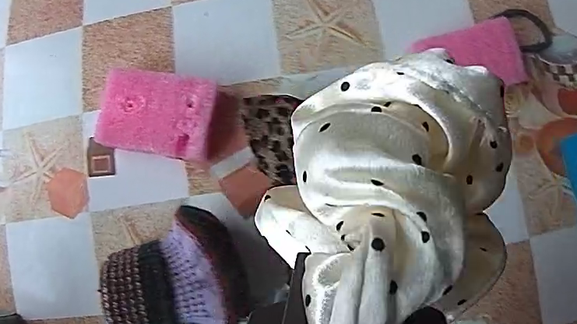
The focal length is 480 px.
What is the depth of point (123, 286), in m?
0.20
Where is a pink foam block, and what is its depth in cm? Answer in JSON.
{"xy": [162, 114], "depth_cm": 25.2}
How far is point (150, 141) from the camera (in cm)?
25.0
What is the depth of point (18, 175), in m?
0.26
